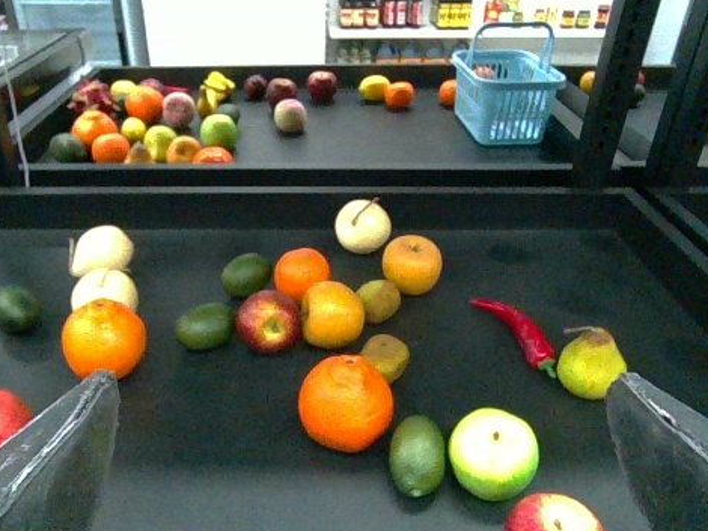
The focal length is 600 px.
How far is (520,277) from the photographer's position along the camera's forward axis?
93.4 centimetres

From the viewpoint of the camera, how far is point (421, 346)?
786mm

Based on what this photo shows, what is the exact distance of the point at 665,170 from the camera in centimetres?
108.1

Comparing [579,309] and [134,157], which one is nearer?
[579,309]

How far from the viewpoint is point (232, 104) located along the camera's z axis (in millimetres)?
1682

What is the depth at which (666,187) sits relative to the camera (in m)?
1.09

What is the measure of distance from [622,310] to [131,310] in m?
0.67

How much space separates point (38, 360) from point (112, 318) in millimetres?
137

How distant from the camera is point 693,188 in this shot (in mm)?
1106

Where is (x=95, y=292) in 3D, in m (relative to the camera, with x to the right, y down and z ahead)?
(-0.334, 0.035, 0.753)

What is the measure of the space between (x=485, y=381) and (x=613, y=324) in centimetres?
23.1

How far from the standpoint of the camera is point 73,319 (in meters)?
0.68

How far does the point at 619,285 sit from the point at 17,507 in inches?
37.93

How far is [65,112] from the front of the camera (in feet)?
4.70

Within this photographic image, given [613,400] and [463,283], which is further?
[463,283]

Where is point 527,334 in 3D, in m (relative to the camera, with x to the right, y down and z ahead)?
(0.221, 0.088, 0.784)

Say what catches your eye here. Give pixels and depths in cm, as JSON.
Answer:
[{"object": "orange", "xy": [344, 402], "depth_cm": 60.4}, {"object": "round golden-orange fruit", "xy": [335, 315], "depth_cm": 75.5}, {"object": "red chili", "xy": [514, 328], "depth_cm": 80.9}, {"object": "pear", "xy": [592, 360], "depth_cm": 69.7}]

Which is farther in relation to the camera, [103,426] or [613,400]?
[613,400]
